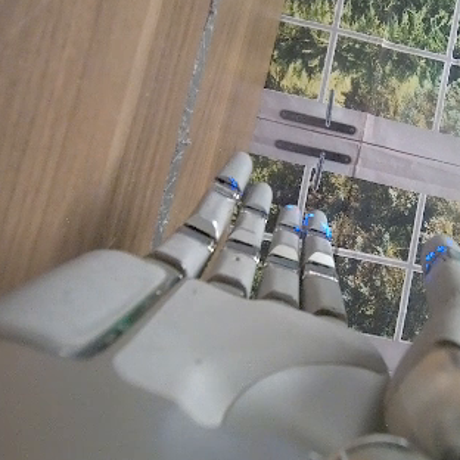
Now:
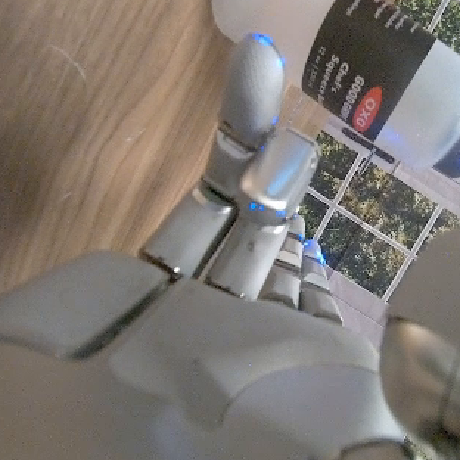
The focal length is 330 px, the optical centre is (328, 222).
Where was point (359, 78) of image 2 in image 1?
out of view
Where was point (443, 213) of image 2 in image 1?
[428, 200]
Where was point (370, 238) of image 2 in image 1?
[354, 265]
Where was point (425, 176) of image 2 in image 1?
[393, 164]
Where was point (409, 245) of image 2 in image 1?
[403, 255]
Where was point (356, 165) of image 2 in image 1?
[306, 182]
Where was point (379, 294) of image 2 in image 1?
[388, 332]
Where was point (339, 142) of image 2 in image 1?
[276, 159]
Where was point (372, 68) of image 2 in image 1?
out of view
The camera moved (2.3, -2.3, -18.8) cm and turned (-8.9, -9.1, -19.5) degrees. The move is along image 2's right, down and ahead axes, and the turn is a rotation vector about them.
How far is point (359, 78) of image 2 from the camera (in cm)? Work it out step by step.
Match in image 1: out of view, so can't triangulate
Estimated depth ≈ 16.4 cm
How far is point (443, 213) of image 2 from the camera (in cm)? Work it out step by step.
Match in image 1: (428, 200)
Lens distortion: small
With the camera's turn undone = (428, 200) rotated by (8.9, 9.1, 19.5) degrees = (501, 193)
Disparity in x = 501 − 443 = 58 px
Pixels from centre = 501 − 328 = 173 px
Depth = (focal length × move right − pixels from centre × move ahead) ÷ disparity = (330 × 2.3 − 173 × (-18.8)) ÷ 58 = (759 − (-3252.4)) ÷ 58 = 4011.4 ÷ 58 = 69.2 cm
